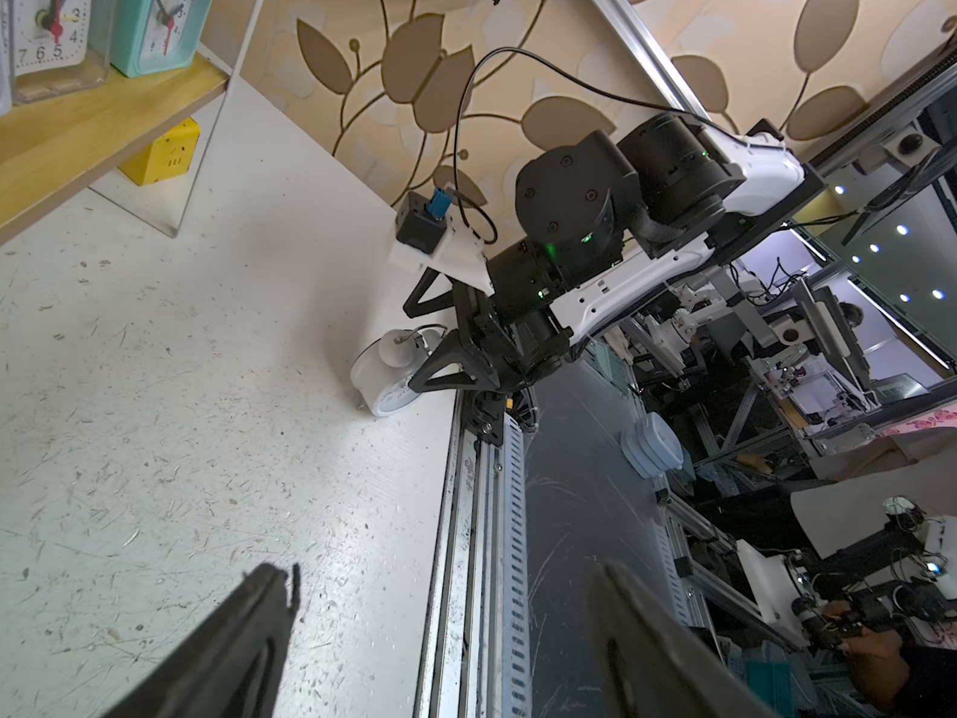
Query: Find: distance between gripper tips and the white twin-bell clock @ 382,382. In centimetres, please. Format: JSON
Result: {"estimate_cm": 30.3}
